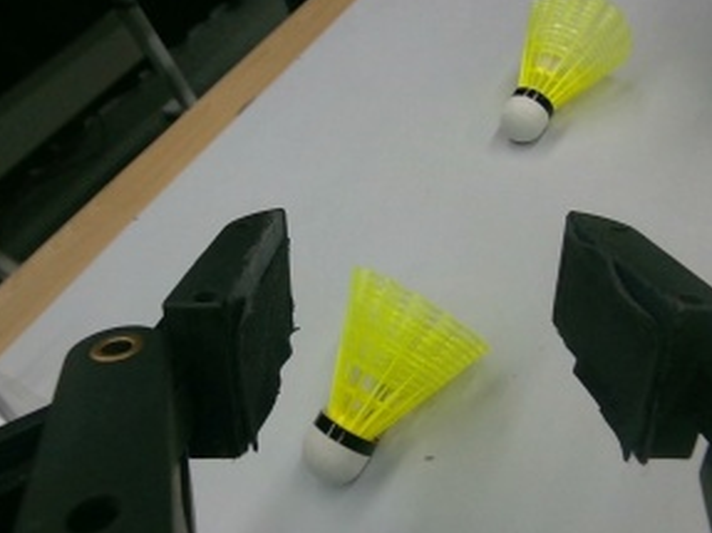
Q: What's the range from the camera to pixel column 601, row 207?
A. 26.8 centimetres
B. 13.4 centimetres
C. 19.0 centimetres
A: A
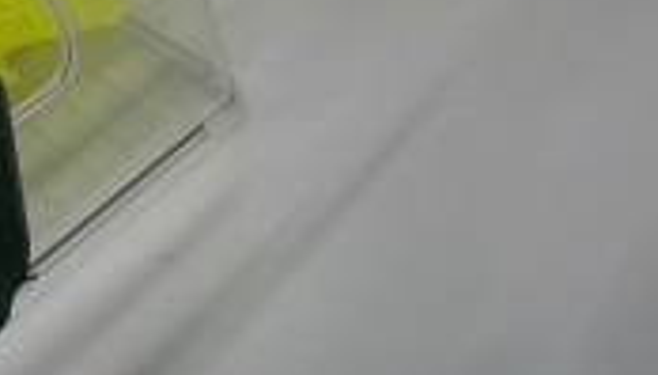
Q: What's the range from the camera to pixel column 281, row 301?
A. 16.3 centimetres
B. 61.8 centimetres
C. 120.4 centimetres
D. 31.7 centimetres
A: A
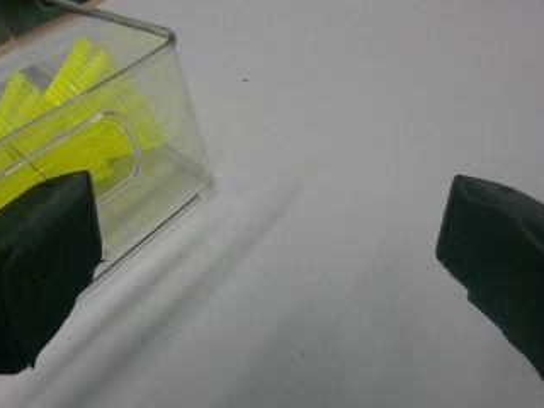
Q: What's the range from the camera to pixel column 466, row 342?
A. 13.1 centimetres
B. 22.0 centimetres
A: A
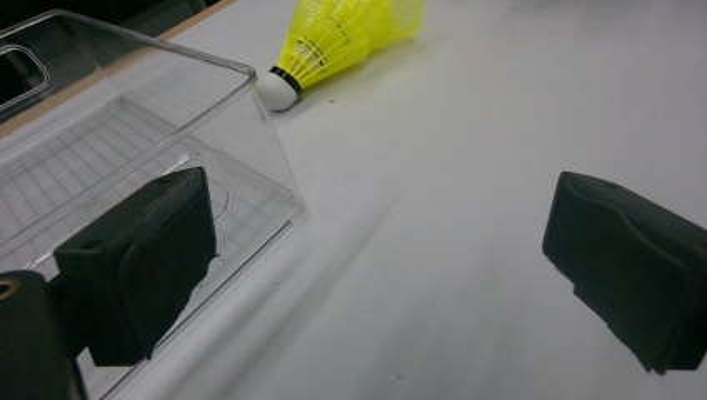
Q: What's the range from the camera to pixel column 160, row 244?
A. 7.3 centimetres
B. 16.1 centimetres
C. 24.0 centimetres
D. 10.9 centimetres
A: A
